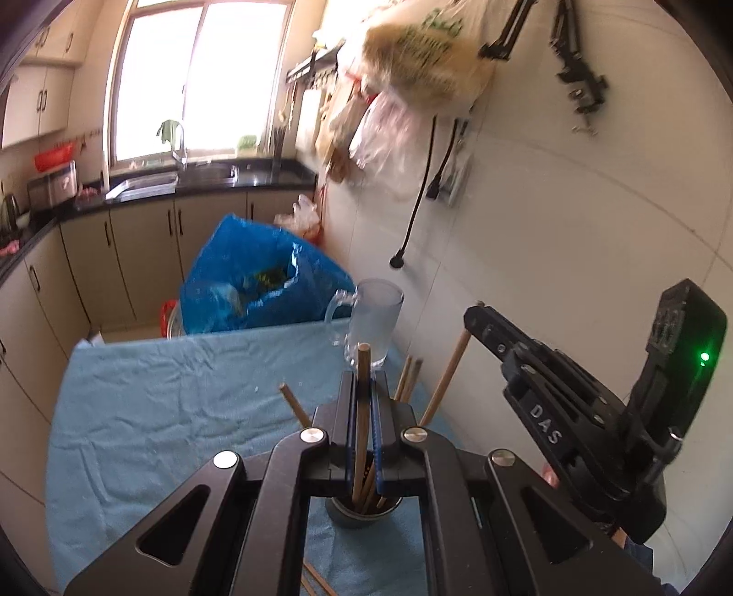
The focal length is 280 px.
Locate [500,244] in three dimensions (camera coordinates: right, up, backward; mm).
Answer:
(237, 108, -440)

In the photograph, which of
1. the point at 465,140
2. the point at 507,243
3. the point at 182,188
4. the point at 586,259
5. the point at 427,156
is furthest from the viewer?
the point at 182,188

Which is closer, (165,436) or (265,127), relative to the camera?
(165,436)

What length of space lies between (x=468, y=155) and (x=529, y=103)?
16.8cm

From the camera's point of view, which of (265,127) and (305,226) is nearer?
(305,226)

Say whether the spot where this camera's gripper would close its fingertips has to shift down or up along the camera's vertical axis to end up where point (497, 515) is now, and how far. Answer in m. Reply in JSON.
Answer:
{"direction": "down", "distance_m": 0.017}

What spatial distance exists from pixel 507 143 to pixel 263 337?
0.576 meters

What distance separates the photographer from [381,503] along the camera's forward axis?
9.55 inches

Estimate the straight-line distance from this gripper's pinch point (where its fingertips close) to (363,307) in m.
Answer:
0.315

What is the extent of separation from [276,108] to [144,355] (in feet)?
5.378

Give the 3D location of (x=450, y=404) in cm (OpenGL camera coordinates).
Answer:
(19.8, -22.4, -60.1)

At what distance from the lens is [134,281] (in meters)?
1.129

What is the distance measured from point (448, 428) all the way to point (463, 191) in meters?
0.440

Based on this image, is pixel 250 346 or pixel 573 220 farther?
pixel 250 346

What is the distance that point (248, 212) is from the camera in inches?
48.61

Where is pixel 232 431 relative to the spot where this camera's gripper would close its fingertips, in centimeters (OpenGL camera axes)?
(-19.5, -14.9, -22.4)

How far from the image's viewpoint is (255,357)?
0.480 m

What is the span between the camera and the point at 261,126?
1.474 metres

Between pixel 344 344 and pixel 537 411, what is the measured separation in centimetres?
47.5

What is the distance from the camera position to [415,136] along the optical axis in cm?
53.3

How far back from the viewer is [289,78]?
1.212 metres

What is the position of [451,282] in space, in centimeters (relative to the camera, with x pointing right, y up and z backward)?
(18.3, 5.1, -56.8)

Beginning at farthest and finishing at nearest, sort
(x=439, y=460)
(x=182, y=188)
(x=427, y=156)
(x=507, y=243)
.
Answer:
1. (x=182, y=188)
2. (x=427, y=156)
3. (x=507, y=243)
4. (x=439, y=460)

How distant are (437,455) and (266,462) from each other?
5.0 cm

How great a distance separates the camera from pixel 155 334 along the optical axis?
1279 mm

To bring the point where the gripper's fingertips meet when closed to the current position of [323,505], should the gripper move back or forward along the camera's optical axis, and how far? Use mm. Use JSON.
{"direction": "forward", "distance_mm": 169}

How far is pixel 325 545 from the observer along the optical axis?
0.253 meters
